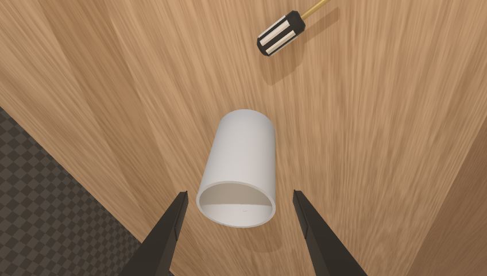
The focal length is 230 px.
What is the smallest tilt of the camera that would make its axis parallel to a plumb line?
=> 40°
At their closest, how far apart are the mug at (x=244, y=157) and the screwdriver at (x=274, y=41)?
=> 7.1 centimeters
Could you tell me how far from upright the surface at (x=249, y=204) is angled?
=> 0°
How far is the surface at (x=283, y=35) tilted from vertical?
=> 82°
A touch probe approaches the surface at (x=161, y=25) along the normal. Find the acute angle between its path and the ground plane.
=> 90°
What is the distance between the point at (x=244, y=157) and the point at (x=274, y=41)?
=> 10.8 centimeters
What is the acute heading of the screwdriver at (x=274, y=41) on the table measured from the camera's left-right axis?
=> 39°
